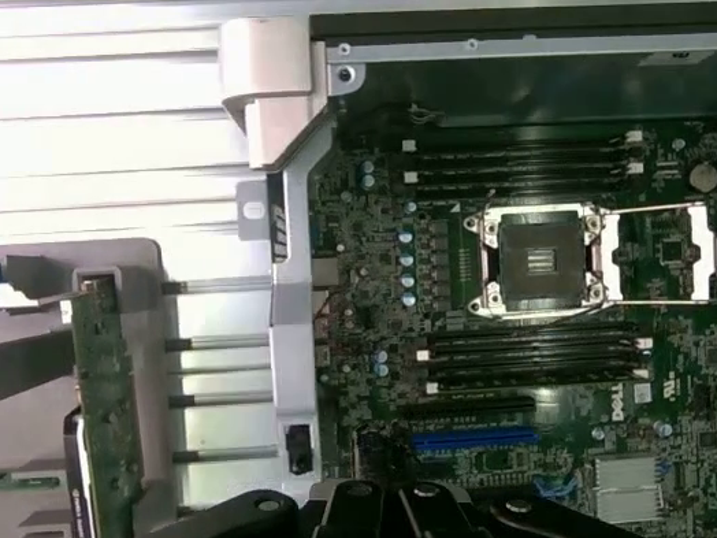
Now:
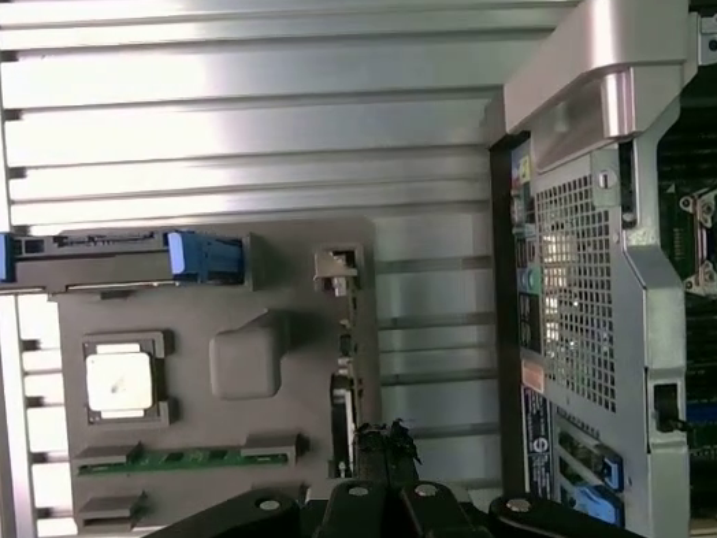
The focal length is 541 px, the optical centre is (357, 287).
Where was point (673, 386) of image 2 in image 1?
[306, 427]
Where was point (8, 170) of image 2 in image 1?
out of view
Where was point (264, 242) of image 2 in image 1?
[49, 264]
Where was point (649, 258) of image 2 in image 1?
[295, 292]
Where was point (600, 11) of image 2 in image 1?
[226, 41]
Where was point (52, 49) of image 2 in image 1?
out of view
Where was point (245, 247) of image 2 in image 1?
[3, 270]
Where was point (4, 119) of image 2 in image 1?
out of view
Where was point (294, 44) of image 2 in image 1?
[79, 64]
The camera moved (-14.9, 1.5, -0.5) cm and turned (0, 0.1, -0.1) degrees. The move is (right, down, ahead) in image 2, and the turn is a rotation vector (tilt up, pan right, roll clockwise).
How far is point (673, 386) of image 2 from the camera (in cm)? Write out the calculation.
In image 1: (306, 427)
Lens distortion: small
Corrected for the turn = (306, 427) rotated by (0, -0.1, 0.1) degrees = (305, 427)
Shift in x = 305 - 673 = -368 px
Pixels from centre = 305 - 357 = -52 px
Depth = (focal length * move right - pixels from centre * move ahead) / shift = (541 * (-14.9) - (-52) * (-0.5)) / (-368) = (-8060.9 - 26) / (-368) = -8086.9 / (-368) = 22.0 cm
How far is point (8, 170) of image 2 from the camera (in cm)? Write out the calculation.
In image 1: out of view, so can't triangulate
Depth ≈ 37.3 cm
